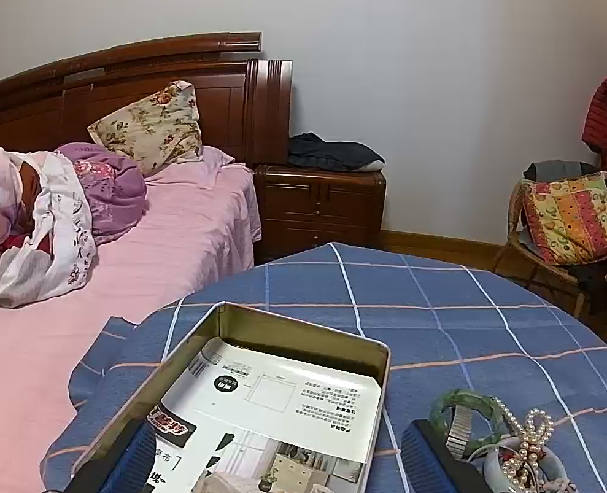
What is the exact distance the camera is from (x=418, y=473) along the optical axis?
89 mm

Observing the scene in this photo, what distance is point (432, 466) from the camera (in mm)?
82

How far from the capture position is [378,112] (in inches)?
69.78

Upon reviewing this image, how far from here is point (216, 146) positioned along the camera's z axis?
5.194 ft

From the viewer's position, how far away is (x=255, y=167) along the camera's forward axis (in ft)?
5.230

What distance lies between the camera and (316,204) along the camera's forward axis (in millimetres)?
1559

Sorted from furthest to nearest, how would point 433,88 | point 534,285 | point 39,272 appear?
point 433,88, point 534,285, point 39,272

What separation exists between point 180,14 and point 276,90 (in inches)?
26.57

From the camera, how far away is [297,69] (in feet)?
5.541

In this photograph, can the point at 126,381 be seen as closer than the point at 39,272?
Yes

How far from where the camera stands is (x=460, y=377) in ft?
1.019

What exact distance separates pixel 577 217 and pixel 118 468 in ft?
4.877

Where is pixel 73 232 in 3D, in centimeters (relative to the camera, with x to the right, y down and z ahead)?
(-49.4, -5.2, 71.6)

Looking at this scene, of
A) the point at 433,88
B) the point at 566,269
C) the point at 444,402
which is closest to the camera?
the point at 444,402

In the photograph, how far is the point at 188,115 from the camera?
1462mm

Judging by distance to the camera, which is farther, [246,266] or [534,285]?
[534,285]

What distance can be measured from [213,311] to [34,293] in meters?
0.547

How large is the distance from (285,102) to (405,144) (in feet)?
2.166

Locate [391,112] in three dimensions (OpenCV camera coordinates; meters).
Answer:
(0.435, -0.681, 1.772)

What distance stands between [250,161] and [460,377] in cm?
143.5

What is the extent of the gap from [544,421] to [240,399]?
0.253 metres

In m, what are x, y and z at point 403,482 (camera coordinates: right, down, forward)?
(0.072, 0.155, 0.213)

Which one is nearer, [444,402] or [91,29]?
[444,402]
